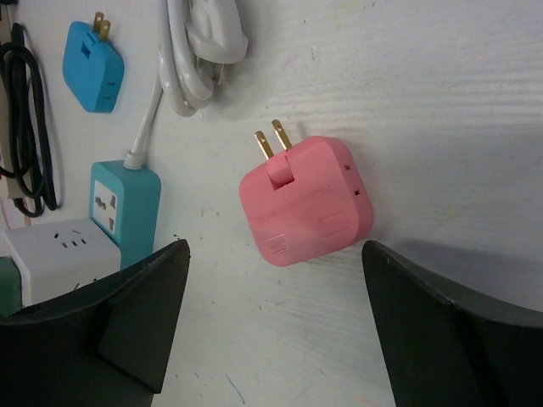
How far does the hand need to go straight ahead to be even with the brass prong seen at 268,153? 5.8 cm
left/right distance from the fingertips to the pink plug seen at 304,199 right 1.4 cm
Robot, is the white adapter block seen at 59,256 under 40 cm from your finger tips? yes
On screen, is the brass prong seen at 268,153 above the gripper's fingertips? yes
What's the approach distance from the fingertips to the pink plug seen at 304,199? 2.4 cm
